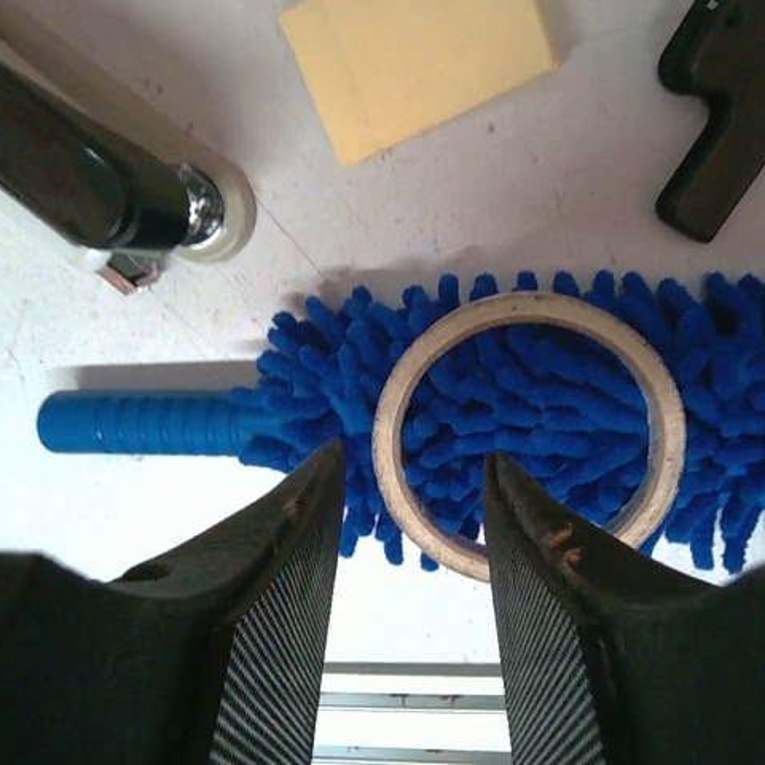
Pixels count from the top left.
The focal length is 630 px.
The left-right offset of the black clip at pixel (753,56) with respect to the end effector is 4 inches to the right.
Along where the gripper points, the separation between its tips and the yellow sticky note at pixel (392,67) is 5 inches.
